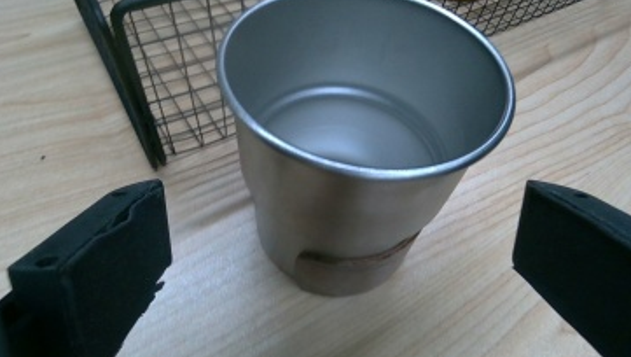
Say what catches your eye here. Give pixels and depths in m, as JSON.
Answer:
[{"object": "cup", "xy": [362, 128], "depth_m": 0.154}]

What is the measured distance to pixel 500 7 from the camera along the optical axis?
0.287 metres

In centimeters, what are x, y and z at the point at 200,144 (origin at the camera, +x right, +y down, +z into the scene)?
(-5.7, -1.7, 18.6)

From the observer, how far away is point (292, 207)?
10.1cm

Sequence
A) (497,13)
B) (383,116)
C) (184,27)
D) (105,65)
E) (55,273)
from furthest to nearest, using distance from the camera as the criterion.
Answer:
(497,13), (184,27), (105,65), (383,116), (55,273)

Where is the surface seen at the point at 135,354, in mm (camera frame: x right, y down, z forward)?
(-63, 61, 131)

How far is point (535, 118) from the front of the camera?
0.220m

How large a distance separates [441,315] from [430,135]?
70 mm

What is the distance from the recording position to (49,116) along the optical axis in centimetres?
18.8

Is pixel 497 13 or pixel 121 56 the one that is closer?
pixel 121 56

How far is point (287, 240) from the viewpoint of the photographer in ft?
0.420

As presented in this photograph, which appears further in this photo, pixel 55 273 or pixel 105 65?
pixel 105 65

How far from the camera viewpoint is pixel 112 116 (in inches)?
7.54

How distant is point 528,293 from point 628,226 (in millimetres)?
103

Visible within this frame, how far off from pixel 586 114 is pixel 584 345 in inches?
5.49

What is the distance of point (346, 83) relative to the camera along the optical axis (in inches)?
5.73

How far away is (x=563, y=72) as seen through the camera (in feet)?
0.812
